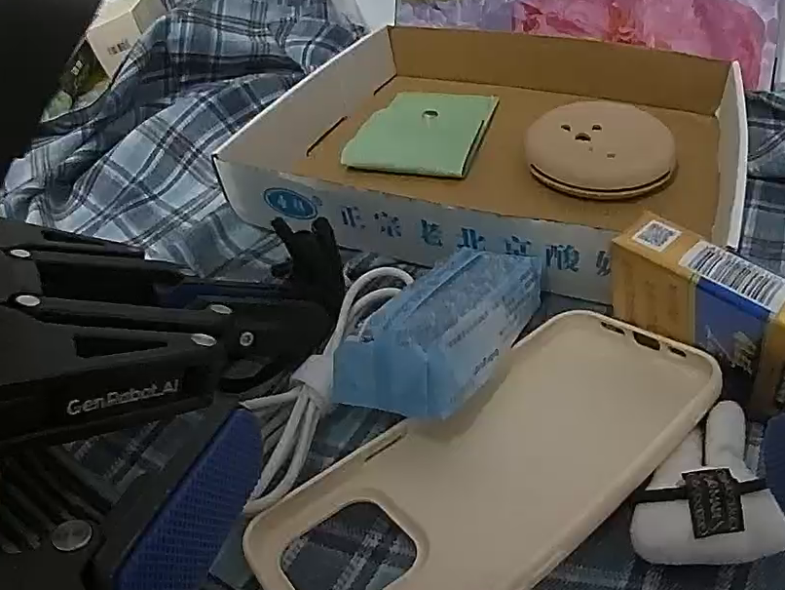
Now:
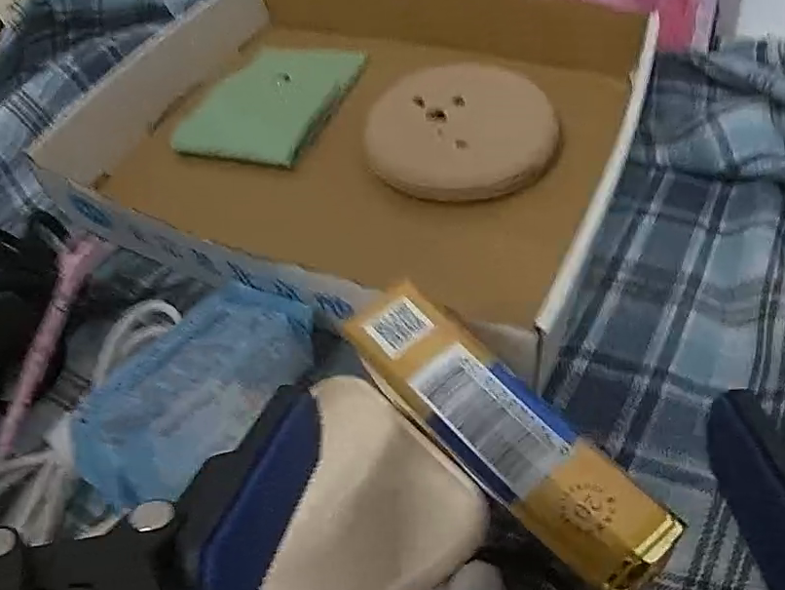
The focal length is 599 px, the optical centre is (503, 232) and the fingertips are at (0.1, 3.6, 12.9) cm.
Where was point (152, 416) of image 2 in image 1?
[444, 328]
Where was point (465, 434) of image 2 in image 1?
[727, 284]
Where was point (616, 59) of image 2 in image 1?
[703, 99]
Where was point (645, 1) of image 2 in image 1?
[722, 55]
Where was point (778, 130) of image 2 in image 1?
out of view
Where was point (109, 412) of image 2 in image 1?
[408, 323]
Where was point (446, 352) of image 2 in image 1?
[696, 245]
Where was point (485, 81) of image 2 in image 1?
[614, 113]
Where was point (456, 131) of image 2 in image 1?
[603, 147]
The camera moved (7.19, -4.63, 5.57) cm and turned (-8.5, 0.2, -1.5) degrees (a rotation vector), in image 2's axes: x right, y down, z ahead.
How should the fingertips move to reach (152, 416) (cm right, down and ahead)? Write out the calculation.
In image 1: (444, 328)
Lens distortion: too large to triangulate
Estimated depth ≈ 13.3 cm
Right of the camera ≈ -9.3 cm
Down from the camera ≈ 4.9 cm
Offset = (right, down, depth) − fingertips = (-9.3, 4.9, 13.3) − (0.1, 3.6, 12.9) = (-9.4, 1.3, 0.4) cm
Would the fingertips close on that exact spot? no
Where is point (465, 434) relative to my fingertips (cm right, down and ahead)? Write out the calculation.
In image 1: (727, 284)
Lens distortion: too large to triangulate
Estimated depth ≈ 11.0 cm
Right of the camera ≈ -0.7 cm
Down from the camera ≈ 3.9 cm
Offset = (right, down, depth) − fingertips = (-0.7, 3.9, 11.0) − (0.1, 3.6, 12.9) = (-0.8, 0.3, -1.9) cm
Would the fingertips close on that exact spot? yes
